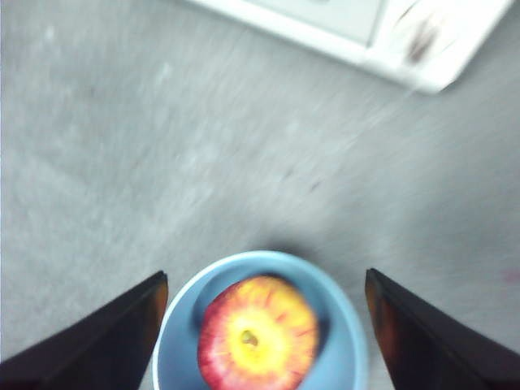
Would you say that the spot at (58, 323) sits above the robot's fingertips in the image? No.
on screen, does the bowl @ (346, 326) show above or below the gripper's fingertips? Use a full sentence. The bowl @ (346, 326) appears below the gripper's fingertips in the picture.
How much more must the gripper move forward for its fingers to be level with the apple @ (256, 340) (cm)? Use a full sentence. The approach-axis offset between the TCP and the apple @ (256, 340) is 5.8 cm.
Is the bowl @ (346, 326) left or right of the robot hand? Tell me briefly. The bowl @ (346, 326) lies to the gripper's right.
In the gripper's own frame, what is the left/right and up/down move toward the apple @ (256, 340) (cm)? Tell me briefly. Move 0.6 cm to the left and 7.9 cm down.
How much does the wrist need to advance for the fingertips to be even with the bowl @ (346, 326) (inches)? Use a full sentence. Moving straight along its axis, the tool tip reaches the level of the bowl @ (346, 326) after 2.8 in.
